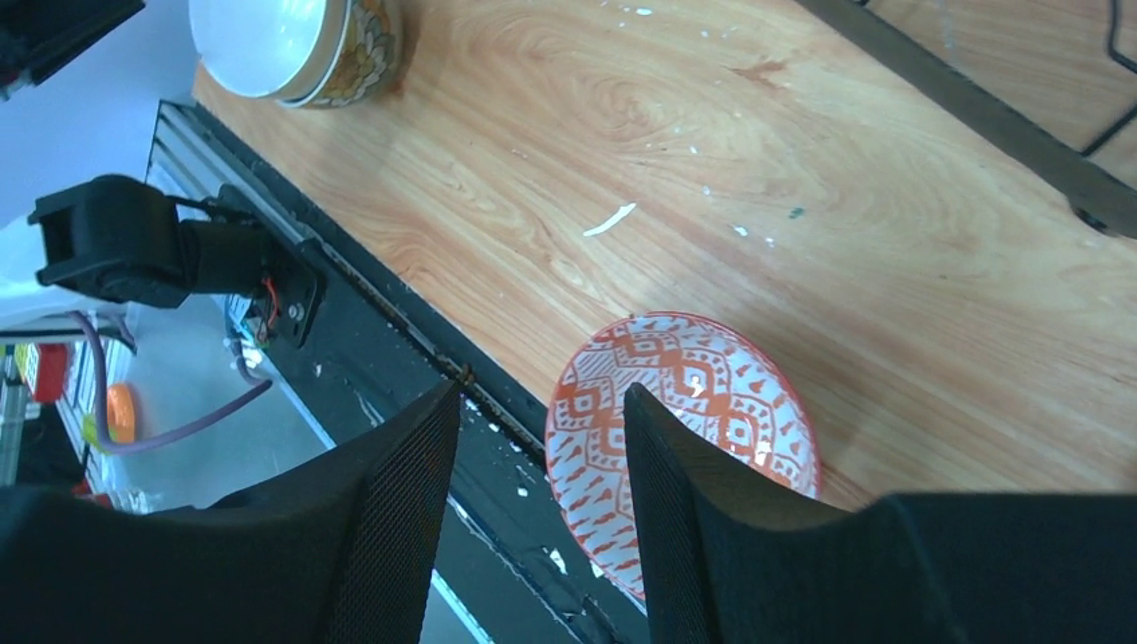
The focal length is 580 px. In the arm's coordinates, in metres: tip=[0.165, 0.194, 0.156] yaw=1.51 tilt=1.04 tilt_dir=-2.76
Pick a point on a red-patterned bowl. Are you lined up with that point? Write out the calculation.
Red-patterned bowl: pixel (673, 352)
Spot straight below the gripper: (723, 369)
Offset right in the picture ~ -0.020 m
Offset up in the picture ~ 0.007 m
Picture right, in the arm's axes = (cos(yaw), sin(yaw)) = (cos(1.51), sin(1.51)) = (0.061, 0.998)
Picture up, in the arm's axes = (-sin(yaw), cos(yaw)) = (-0.998, 0.061)
Move = offset right * picture right + offset up * picture up = -0.020 * (0.061, 0.998) + 0.007 * (-0.998, 0.061) = (-0.008, -0.020) m
Target = tip + move = (0.165, 0.194) + (-0.008, -0.020) = (0.157, 0.174) m
Length of the move = sqrt((-0.008)**2 + (-0.020)**2) = 0.022 m
Lined up (within 0.02 m)? 0.022 >= 0.02, so no
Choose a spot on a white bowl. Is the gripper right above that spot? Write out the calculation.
White bowl: pixel (266, 40)
Spot straight below the gripper: (723, 369)
Offset right in the picture ~ -0.276 m
Offset up in the picture ~ 0.204 m
Picture right, in the arm's axes = (cos(yaw), sin(yaw)) = (cos(1.51), sin(1.51)) = (0.061, 0.998)
Picture up, in the arm's axes = (-sin(yaw), cos(yaw)) = (-0.998, 0.061)
Move = offset right * picture right + offset up * picture up = -0.276 * (0.061, 0.998) + 0.204 * (-0.998, 0.061) = (-0.220, -0.263) m
Target = tip + move = (0.165, 0.194) + (-0.220, -0.263) = (-0.055, -0.069) m
Length of the move = sqrt((-0.220)**2 + (-0.263)**2) = 0.343 m
Lined up (within 0.02 m)? 0.343 >= 0.02, so no
